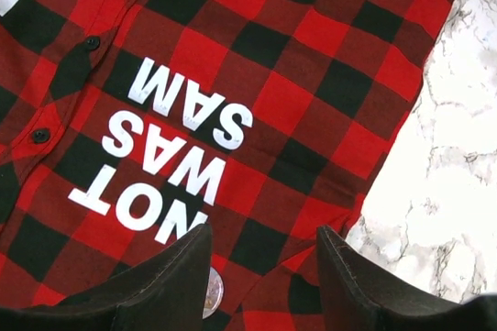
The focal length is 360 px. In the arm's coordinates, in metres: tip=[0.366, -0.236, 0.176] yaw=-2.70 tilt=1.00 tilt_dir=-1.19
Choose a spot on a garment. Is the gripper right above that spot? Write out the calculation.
Garment: pixel (164, 98)
Going straight down, the gripper lands at: (255, 232)
Gap right in the image ≈ -0.074 m
Gap up in the image ≈ 0.108 m
Image right, in the arm's axes = (cos(yaw), sin(yaw)) = (cos(-2.70), sin(-2.70)) = (-0.904, -0.427)
Image up, in the arm's axes = (-sin(yaw), cos(yaw)) = (0.427, -0.904)
Move = gap right * image right + gap up * image up = -0.074 * (-0.904, -0.427) + 0.108 * (0.427, -0.904) = (0.113, -0.066) m
New position = tip + move = (0.366, -0.236) + (0.113, -0.066) = (0.479, -0.302) m
Distance to move = sqrt(0.113^2 + (-0.066)^2) = 0.131 m
Lined up (within 0.02 m)? 0.131 >= 0.02, so no
